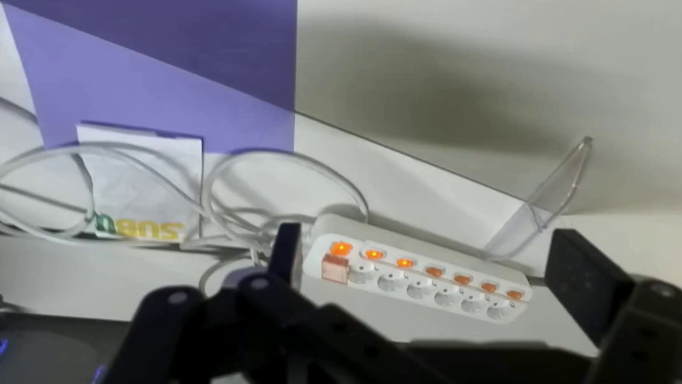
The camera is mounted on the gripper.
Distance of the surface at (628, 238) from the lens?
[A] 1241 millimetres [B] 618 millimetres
[B]
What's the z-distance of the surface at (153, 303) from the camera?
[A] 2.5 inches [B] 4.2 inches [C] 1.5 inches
[B]
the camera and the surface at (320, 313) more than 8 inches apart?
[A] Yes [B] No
[B]
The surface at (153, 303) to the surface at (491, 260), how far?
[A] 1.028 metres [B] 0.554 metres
[B]
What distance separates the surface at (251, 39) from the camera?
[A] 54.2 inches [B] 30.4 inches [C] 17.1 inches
[C]
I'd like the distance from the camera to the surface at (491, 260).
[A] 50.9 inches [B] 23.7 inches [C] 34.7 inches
[B]
